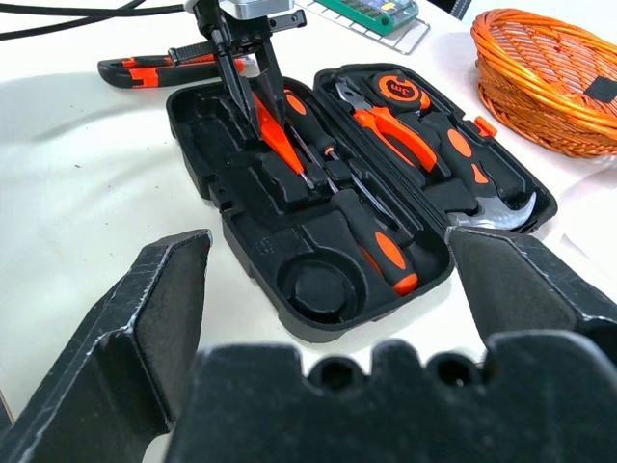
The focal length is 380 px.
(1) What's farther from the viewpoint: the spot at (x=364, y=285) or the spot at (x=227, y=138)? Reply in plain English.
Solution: The spot at (x=227, y=138) lies farther out.
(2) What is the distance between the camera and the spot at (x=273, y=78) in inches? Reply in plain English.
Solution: 12.0 inches or so.
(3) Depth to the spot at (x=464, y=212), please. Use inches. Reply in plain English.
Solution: Somewhere near 12.2 inches.
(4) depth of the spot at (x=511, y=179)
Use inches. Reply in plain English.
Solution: That's 13.6 inches.
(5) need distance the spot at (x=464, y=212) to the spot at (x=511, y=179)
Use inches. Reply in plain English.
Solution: Roughly 3.0 inches.
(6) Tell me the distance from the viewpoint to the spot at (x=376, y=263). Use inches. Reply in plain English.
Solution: The camera is 10.2 inches from the spot at (x=376, y=263).
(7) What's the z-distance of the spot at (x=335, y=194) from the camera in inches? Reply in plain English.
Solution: 11.3 inches or so.
